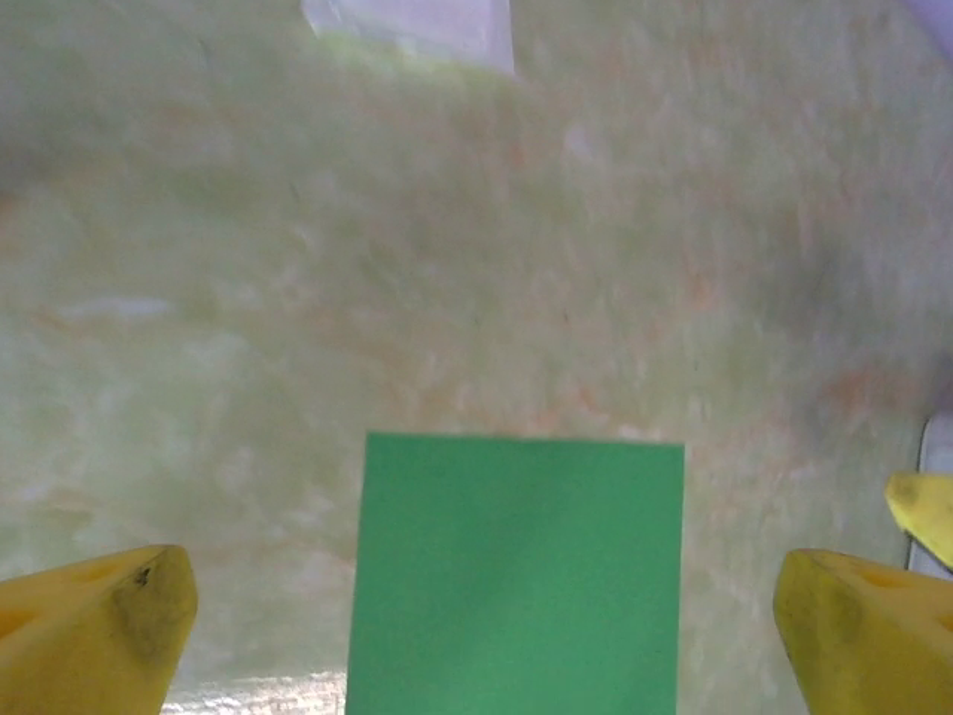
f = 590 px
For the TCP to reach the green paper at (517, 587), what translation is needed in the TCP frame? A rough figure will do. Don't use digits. right: one centimetre, down: fourteen centimetres and forward: eleven centimetres
